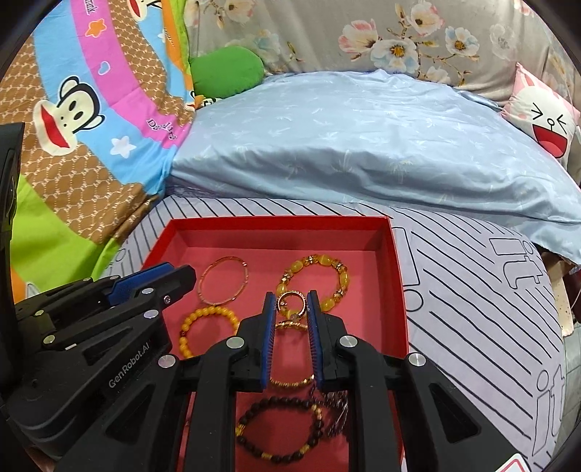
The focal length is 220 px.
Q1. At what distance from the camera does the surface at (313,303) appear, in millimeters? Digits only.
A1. 108

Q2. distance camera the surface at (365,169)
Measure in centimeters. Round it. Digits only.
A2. 32

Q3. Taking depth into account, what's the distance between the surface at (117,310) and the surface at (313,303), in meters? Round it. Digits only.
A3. 0.09

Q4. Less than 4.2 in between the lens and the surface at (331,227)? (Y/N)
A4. N

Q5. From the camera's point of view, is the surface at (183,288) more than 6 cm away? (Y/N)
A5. Y

